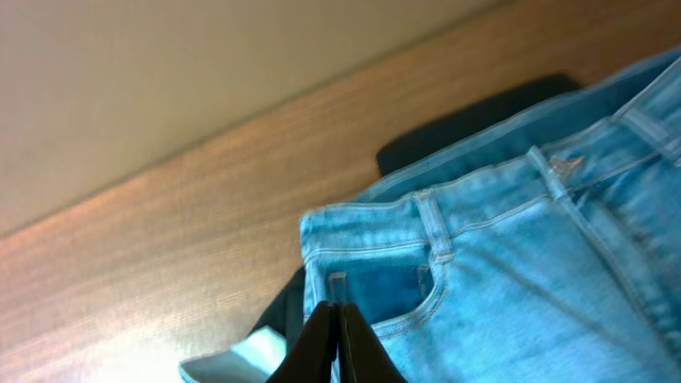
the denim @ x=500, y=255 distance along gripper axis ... 11.7 cm
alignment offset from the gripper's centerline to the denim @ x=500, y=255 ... right by 10.7 cm and down by 6.2 cm
